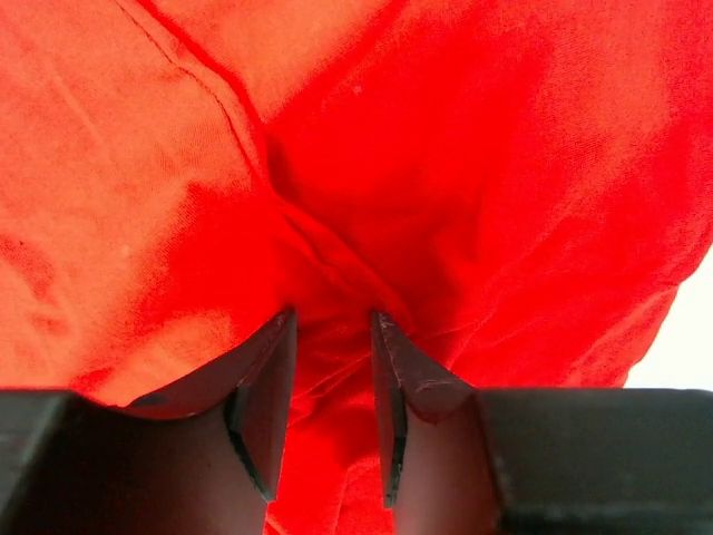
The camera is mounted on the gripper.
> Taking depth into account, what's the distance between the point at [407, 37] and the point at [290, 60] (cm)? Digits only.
3.2
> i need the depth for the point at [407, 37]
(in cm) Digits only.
11.6
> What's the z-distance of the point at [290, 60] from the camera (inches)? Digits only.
4.6
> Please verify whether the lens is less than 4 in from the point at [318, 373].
no
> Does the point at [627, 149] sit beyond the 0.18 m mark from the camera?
no
